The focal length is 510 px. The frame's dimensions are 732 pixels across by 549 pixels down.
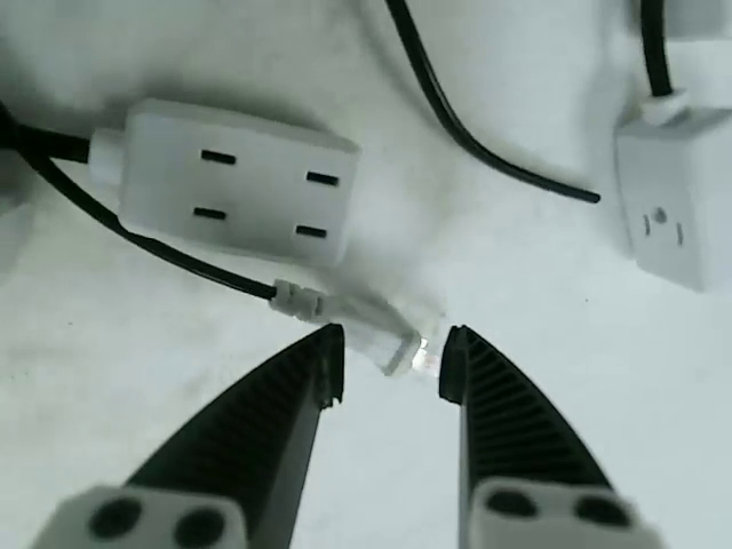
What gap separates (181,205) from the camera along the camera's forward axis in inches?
4.64

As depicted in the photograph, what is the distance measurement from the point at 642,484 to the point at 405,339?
15.9cm

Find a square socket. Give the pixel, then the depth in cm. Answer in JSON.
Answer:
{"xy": [674, 206], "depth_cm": 15.5}

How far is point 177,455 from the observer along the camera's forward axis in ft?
0.29

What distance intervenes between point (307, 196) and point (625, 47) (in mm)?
111

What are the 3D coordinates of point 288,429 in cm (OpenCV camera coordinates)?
(-1.7, 2.9, 9.7)

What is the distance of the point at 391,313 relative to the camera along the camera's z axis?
6.47 inches

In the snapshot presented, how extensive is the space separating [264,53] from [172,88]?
0.02 metres

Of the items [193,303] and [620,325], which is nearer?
[193,303]

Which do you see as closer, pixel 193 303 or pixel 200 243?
pixel 200 243

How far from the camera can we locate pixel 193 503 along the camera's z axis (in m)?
0.07

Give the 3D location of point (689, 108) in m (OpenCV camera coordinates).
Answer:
(0.094, -0.050, 0.156)

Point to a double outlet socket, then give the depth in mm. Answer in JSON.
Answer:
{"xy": [235, 184], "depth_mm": 120}

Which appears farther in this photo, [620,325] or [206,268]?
[620,325]

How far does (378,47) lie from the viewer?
136mm

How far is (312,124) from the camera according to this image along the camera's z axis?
13.7cm

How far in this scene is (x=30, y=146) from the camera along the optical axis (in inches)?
4.59

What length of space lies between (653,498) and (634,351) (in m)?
0.09

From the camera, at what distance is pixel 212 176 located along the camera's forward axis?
118 millimetres
